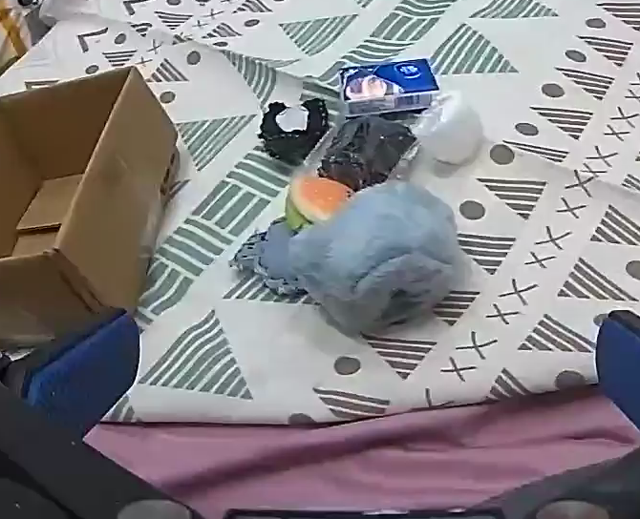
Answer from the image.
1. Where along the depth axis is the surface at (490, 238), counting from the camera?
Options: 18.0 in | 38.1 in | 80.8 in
18.0 in
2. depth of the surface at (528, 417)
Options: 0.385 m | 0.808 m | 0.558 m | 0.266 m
0.385 m
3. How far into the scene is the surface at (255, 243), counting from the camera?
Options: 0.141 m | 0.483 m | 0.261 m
0.483 m
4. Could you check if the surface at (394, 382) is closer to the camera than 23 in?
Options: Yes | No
Yes
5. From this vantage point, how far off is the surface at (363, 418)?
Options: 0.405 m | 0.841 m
0.405 m
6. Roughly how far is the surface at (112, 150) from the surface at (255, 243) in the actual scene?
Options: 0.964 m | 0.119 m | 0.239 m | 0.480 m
0.119 m
